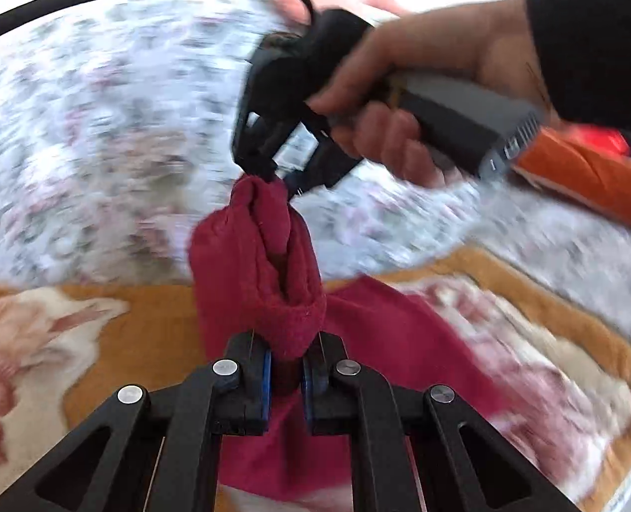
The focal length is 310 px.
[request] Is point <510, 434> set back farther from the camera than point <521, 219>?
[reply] no
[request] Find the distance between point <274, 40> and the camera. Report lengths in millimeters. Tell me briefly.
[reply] 187 millimetres from the camera.
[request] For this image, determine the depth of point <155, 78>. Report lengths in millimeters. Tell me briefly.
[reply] Somewhere near 406 millimetres.
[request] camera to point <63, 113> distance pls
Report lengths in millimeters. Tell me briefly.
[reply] Maybe 362 millimetres.
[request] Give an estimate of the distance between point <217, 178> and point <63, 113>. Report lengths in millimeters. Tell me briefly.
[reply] Estimated: 330 millimetres.
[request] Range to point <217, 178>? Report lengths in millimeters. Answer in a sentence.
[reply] It's 443 millimetres away.
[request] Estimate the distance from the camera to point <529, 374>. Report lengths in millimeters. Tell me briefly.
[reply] Somewhere near 247 millimetres.
